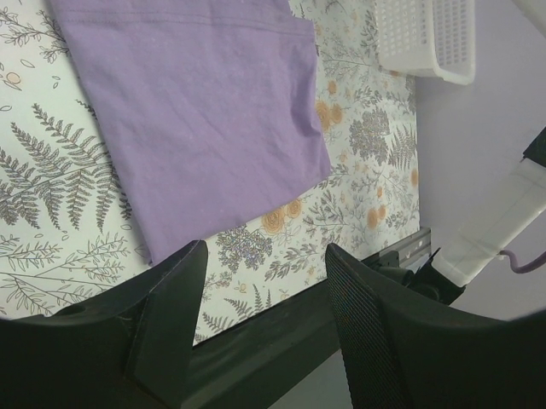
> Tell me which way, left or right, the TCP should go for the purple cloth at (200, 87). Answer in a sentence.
Horizontally, the purple cloth at (200, 87) is offset from the gripper to the left.
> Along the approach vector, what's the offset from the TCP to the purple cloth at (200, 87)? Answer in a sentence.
For the fingertips to be even with the purple cloth at (200, 87), the arm must advance 21.8cm.
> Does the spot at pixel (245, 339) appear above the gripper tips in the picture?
No.
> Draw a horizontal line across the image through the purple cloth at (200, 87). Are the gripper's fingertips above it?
No.
